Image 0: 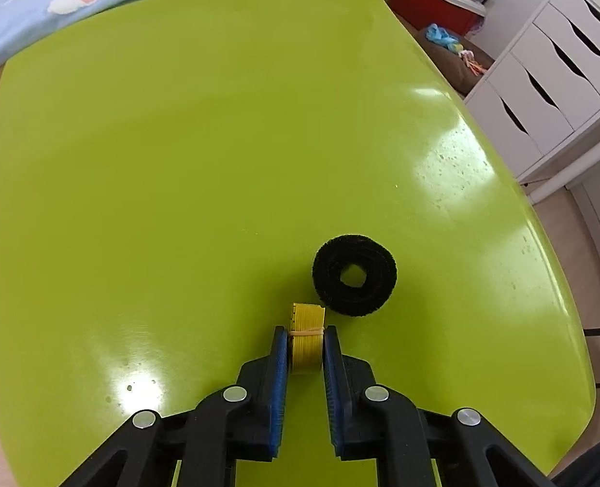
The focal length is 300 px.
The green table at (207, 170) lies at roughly 15 centimetres from the camera.
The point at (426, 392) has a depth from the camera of 13 centimetres.
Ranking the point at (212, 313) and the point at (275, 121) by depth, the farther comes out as the point at (275, 121).
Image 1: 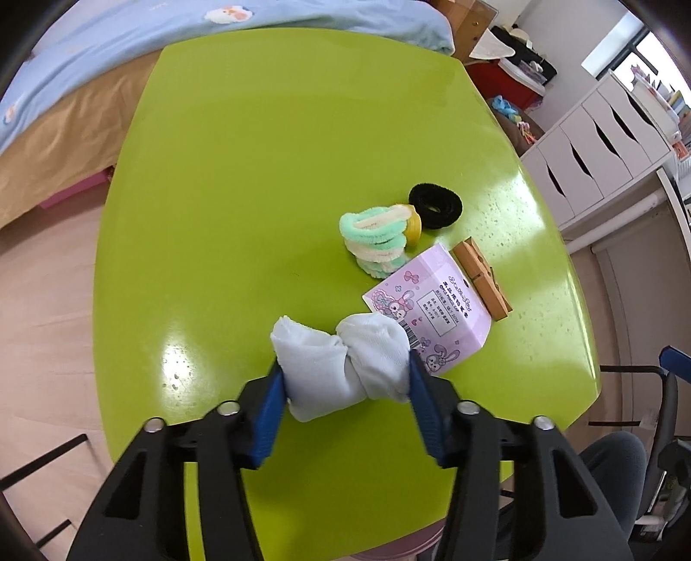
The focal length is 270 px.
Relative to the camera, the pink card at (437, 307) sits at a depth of 14 centimetres.
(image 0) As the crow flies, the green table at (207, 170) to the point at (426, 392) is 16 centimetres.
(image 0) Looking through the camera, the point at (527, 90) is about 61 centimetres away.
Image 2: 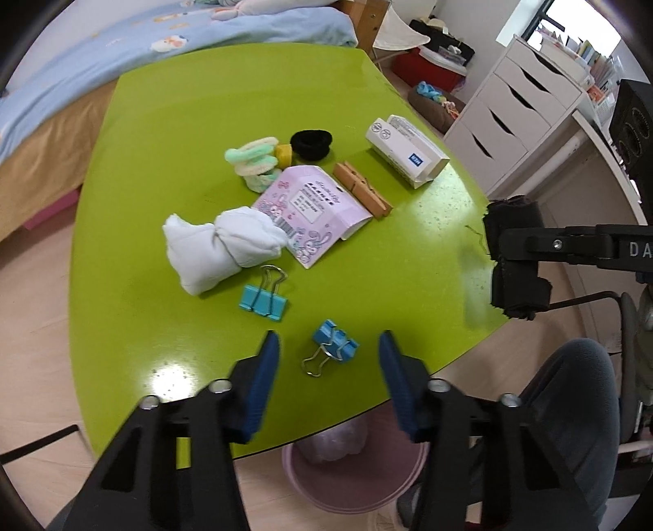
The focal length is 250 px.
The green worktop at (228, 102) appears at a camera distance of 22 centimetres.
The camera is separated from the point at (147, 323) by 13 centimetres.
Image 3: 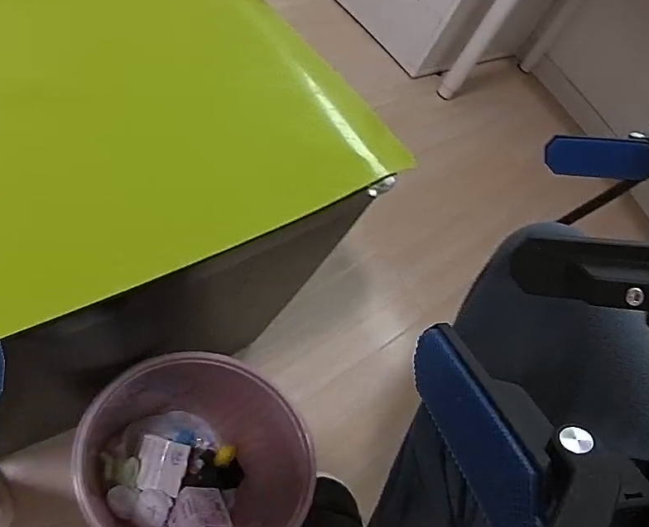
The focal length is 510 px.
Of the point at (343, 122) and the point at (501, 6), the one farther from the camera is the point at (501, 6).
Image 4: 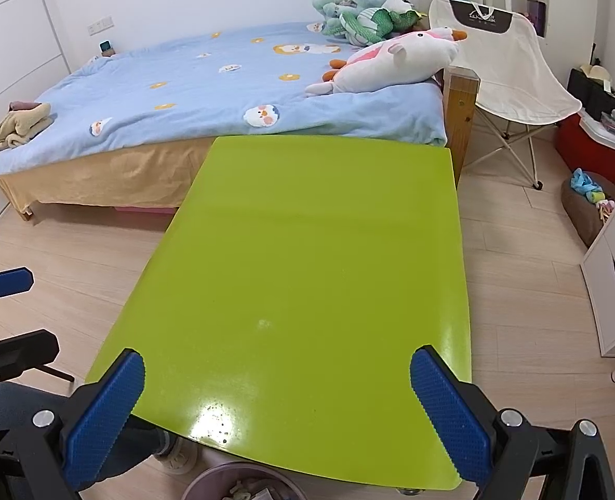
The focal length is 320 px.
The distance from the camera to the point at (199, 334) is 36 centimetres.
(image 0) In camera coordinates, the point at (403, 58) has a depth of 25 centimetres.
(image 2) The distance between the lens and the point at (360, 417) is 46 centimetres.
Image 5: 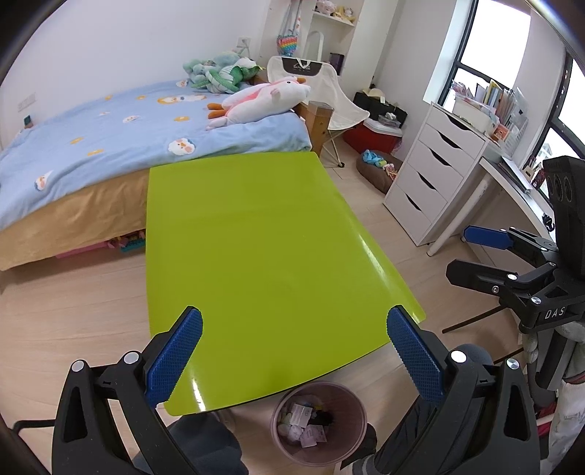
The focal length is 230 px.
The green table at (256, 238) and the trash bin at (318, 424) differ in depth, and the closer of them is the green table.
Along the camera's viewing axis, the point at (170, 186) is 47 centimetres out.
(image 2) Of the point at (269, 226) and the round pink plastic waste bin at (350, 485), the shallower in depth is the point at (269, 226).
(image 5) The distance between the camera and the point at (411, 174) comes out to 102 centimetres.
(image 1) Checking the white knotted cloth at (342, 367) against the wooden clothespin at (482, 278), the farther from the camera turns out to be the wooden clothespin.
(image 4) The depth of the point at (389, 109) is 61 centimetres.
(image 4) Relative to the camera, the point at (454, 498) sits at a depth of 47 centimetres.
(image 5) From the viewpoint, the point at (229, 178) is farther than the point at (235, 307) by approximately 19 centimetres.
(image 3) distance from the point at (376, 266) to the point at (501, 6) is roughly 62 centimetres
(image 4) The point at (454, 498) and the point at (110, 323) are 103 centimetres apart.
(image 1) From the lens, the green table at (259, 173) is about 16 centimetres away.
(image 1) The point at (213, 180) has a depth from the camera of 15 centimetres.
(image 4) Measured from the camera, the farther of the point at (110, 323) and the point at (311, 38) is the point at (311, 38).
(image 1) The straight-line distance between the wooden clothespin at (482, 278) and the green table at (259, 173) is 16 centimetres.
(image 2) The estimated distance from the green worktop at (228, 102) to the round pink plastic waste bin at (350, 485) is 58 centimetres.
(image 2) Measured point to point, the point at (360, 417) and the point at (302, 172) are 48 centimetres apart.
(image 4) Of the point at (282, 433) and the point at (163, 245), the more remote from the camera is the point at (163, 245).
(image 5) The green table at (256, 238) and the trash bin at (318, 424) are 54 centimetres apart.
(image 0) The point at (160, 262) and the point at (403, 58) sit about 29 centimetres from each other.
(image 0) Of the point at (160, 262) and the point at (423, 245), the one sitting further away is the point at (423, 245).
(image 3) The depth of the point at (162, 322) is 36 centimetres.
